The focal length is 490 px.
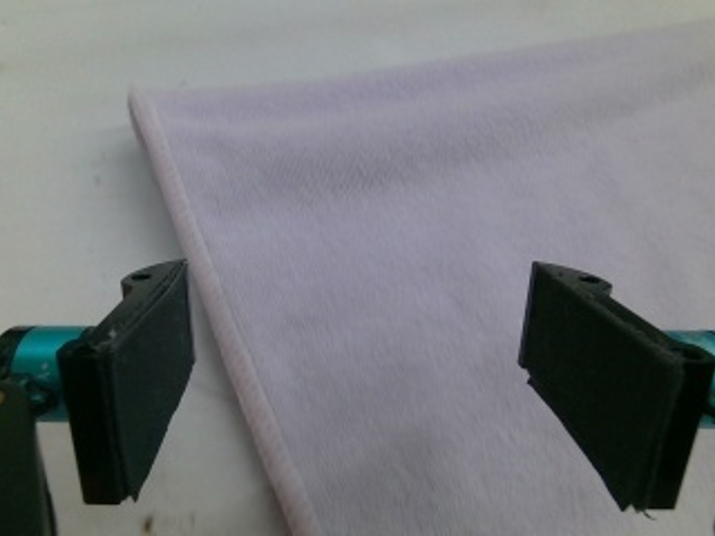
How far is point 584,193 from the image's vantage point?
21.7cm

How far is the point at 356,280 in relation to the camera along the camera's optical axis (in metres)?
0.163

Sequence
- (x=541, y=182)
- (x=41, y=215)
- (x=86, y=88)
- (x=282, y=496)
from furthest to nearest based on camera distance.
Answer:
1. (x=541, y=182)
2. (x=86, y=88)
3. (x=41, y=215)
4. (x=282, y=496)

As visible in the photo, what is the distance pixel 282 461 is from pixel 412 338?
5.5 centimetres

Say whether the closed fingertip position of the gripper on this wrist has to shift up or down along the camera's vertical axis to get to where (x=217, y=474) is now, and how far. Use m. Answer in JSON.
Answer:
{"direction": "down", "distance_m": 0.045}

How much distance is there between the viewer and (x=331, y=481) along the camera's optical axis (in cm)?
12.6

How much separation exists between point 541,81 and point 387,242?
0.149 metres

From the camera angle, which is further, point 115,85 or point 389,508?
point 115,85

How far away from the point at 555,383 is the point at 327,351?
0.226 feet

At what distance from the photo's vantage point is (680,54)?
12.39 inches

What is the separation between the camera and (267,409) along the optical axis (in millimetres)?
132

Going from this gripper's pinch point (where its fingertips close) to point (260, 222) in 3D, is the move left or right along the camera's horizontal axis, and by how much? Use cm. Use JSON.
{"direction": "left", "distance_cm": 3.3}

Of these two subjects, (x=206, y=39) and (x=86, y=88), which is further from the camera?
(x=206, y=39)

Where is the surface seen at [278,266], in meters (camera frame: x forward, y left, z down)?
(0.158, 0.026, 0.000)

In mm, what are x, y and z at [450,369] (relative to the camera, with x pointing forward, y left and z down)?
(153, -28, 31)

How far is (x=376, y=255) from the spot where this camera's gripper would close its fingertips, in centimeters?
5.9

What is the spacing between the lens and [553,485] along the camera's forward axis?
0.140 metres

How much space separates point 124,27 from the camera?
21.0cm

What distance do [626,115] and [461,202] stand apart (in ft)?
0.418

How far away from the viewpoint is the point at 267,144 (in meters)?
0.189

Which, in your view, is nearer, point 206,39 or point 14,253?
point 14,253

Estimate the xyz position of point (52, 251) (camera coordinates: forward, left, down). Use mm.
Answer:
(141, 95, -5)

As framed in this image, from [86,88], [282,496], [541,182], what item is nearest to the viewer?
[282,496]

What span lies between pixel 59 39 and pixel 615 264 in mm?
247

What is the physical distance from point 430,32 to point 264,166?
14.2 centimetres

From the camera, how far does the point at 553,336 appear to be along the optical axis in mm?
96

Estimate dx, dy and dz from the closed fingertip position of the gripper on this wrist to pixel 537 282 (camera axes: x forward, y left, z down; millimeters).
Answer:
(-12, -37, -4)
